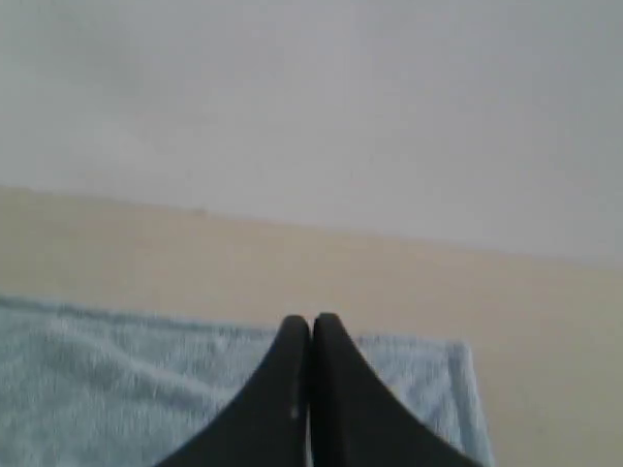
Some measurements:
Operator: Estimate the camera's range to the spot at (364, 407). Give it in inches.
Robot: Roughly 3.1 inches from the viewpoint.
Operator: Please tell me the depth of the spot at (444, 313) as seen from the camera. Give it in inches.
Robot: I'd say 22.4 inches.
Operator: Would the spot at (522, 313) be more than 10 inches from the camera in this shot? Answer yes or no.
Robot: yes
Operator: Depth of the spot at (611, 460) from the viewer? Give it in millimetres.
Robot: 416 millimetres.
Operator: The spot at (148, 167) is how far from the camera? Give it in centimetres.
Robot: Maybe 70.4 centimetres.
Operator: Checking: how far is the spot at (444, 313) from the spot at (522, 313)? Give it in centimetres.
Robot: Around 9.1 centimetres.
